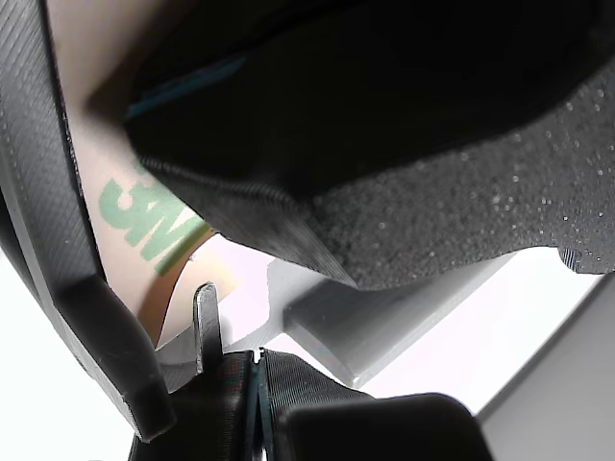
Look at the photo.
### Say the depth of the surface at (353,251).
Its depth is about 2.8 inches.

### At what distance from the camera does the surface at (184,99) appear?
Its depth is about 2.7 inches.

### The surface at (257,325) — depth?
I'd say 5.1 inches.

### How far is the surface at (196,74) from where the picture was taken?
Estimated at 2.7 inches.

